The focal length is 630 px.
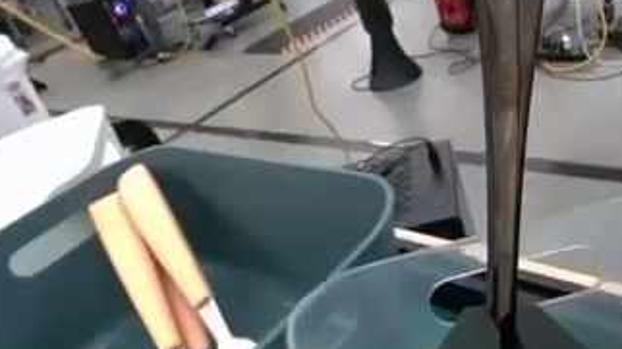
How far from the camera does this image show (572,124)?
2.083 meters

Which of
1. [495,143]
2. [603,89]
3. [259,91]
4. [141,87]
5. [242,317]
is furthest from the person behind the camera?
[141,87]

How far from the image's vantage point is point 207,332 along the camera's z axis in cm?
27.6

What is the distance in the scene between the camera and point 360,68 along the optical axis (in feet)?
10.867

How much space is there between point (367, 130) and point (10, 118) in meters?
1.988

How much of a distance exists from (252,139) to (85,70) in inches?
113.62

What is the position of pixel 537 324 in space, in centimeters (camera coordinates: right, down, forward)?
(3.5, 2.3, 9.0)

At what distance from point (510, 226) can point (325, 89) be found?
3.148m

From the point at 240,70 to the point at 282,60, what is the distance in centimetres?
28.3

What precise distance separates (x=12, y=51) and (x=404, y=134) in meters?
2.167

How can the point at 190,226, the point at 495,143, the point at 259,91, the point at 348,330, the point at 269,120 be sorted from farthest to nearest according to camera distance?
the point at 259,91, the point at 269,120, the point at 190,226, the point at 348,330, the point at 495,143

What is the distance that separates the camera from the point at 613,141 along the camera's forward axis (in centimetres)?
190.0

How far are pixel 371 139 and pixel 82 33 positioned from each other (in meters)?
3.413

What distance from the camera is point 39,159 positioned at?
1.605ft

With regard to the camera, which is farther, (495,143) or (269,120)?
(269,120)

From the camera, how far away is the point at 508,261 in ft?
0.295

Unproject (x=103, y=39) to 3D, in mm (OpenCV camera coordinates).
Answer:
(-1508, -993, 5125)

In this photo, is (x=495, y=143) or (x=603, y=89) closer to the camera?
(x=495, y=143)

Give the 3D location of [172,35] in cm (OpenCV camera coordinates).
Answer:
(-98.3, -101.4, 498.7)

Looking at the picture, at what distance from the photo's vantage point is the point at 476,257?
0.618ft

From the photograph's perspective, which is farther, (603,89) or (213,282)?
(603,89)

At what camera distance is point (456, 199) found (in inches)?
34.70

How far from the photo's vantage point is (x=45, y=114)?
12.180 feet
